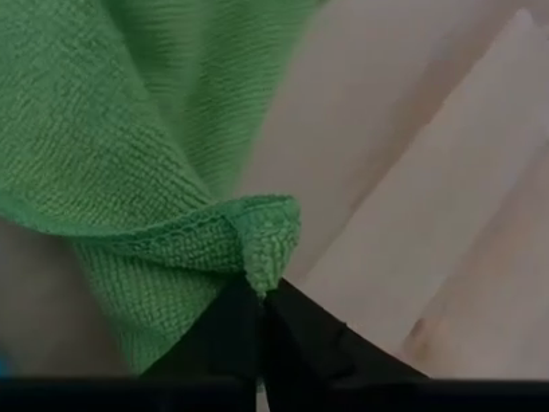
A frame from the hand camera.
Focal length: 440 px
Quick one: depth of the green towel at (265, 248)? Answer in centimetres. around 9.6 cm
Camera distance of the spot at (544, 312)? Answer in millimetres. around 202 mm
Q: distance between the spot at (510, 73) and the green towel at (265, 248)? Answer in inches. around 6.6 in
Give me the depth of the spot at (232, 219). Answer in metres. around 0.101 m
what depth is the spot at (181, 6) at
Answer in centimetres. around 12.8 cm
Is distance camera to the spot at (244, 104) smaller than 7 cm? no
